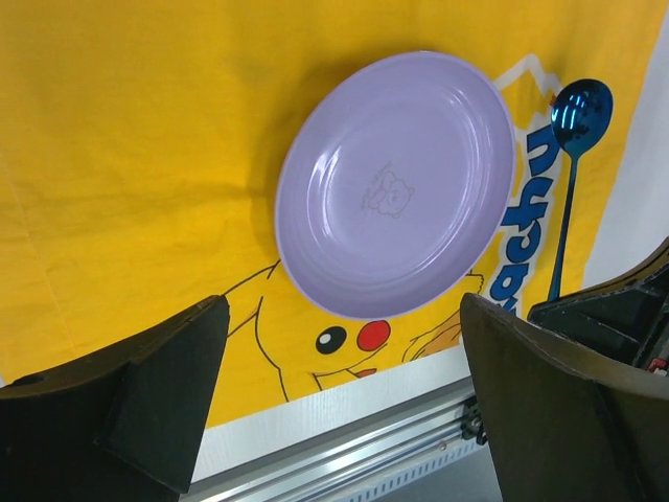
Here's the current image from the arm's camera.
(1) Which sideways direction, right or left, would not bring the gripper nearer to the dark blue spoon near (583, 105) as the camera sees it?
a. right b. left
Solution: b. left
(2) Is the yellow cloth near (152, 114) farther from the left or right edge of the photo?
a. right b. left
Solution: a. right
